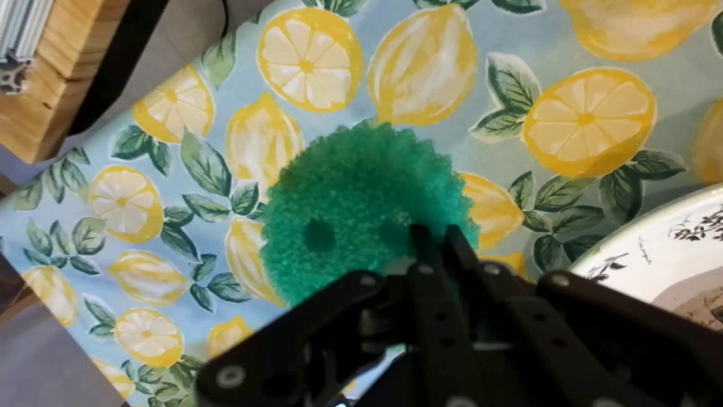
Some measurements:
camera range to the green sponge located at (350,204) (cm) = 16.3
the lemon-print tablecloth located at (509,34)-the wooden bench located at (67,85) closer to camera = lemon-print tablecloth
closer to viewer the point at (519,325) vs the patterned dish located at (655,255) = point at (519,325)
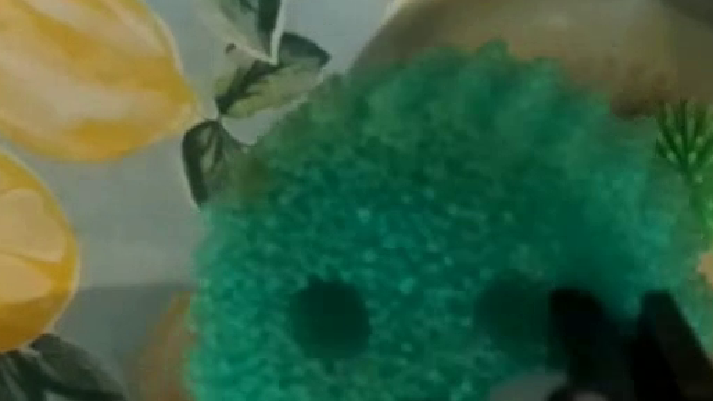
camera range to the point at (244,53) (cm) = 28.9
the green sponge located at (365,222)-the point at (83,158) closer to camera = green sponge located at (365,222)
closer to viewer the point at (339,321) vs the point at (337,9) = point at (339,321)
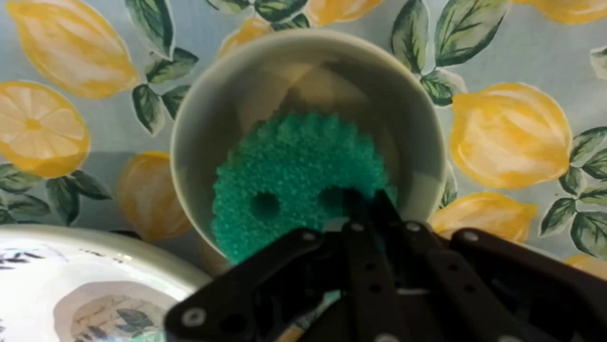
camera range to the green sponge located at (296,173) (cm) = 15.7
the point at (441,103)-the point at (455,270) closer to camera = point at (455,270)
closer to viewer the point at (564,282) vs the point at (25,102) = point at (564,282)
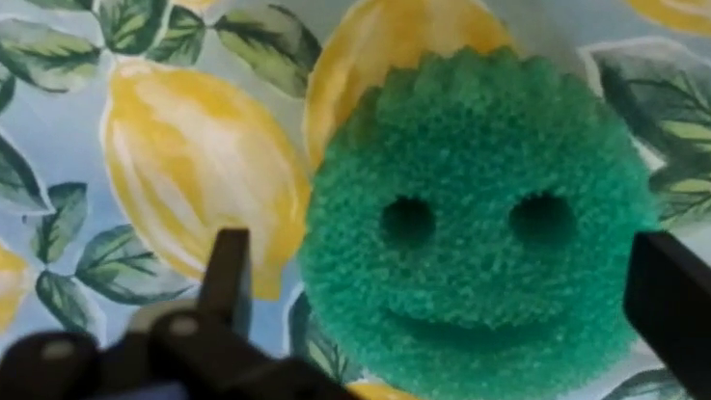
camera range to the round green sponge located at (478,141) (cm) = 17.7
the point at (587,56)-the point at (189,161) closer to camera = point at (587,56)
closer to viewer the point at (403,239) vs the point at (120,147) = point at (403,239)
